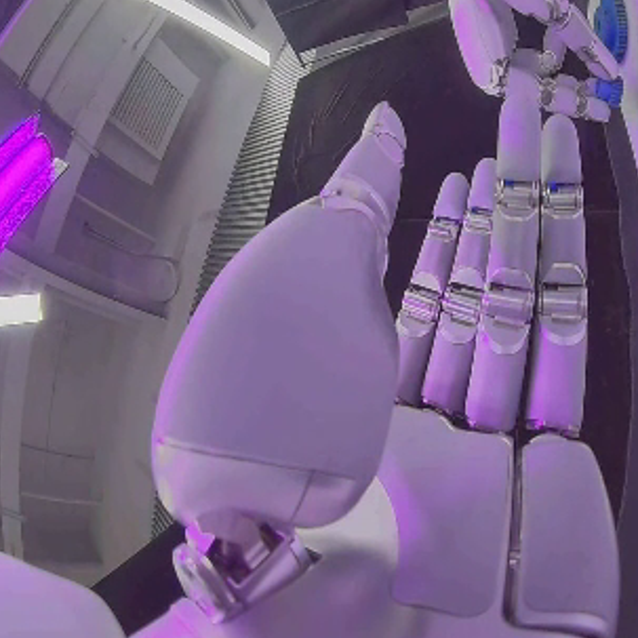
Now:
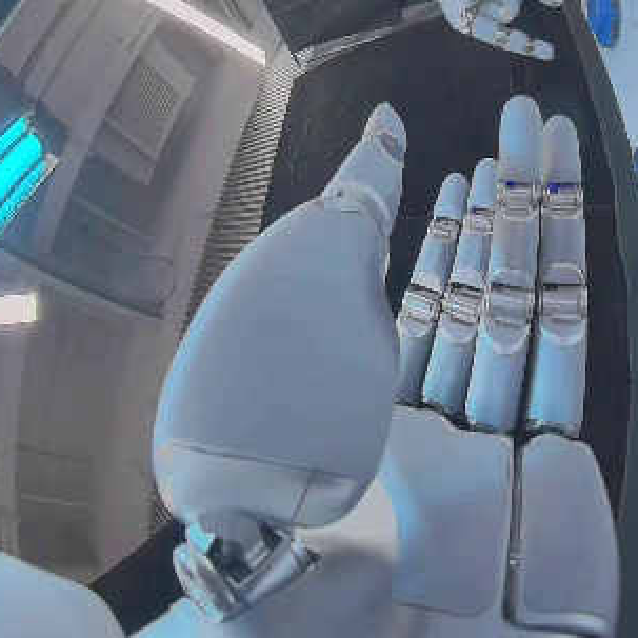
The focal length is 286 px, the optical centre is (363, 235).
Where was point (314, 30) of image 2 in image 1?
[319, 31]
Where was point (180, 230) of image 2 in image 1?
[184, 230]
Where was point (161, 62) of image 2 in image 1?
[165, 62]
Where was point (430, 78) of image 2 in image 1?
[435, 81]
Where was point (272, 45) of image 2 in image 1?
[276, 45]
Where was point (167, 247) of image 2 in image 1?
[171, 247]
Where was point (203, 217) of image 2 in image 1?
[207, 217]
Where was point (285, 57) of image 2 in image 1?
[289, 57]
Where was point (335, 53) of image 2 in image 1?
[339, 55]
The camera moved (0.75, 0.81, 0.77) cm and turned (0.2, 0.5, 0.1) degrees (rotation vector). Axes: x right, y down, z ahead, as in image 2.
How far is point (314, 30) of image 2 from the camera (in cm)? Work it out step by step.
Match in image 1: (319, 31)
Lens distortion: too large to triangulate
Depth by eye ≈ 127.4 cm
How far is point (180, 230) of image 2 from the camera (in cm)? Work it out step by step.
Match in image 1: (184, 230)
Lens distortion: too large to triangulate
Depth by eye ≈ 177.5 cm
